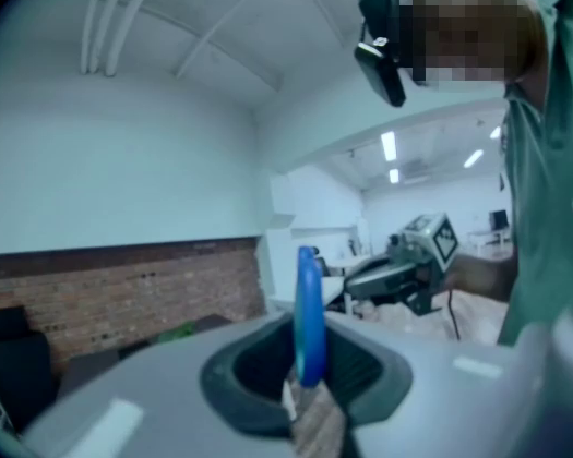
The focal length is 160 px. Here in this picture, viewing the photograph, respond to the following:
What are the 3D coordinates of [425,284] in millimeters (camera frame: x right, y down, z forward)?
(204, 83, 189)

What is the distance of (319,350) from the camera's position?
0.243ft

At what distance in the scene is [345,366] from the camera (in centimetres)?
6.3

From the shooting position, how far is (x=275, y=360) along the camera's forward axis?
0.080 metres

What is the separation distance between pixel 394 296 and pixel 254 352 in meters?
0.249

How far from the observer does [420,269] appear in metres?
0.181

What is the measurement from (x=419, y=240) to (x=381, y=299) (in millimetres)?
112

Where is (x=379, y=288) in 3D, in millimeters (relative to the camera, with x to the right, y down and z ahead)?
(121, 79, 188)

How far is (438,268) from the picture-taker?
6.68 inches

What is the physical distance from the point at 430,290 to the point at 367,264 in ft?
0.350

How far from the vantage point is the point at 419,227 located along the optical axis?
8.08 inches

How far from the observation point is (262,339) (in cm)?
7.3

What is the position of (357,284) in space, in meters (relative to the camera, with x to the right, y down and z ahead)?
(0.091, 0.072, 0.193)

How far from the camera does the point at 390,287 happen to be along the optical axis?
0.186 m

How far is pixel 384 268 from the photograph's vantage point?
0.200 meters
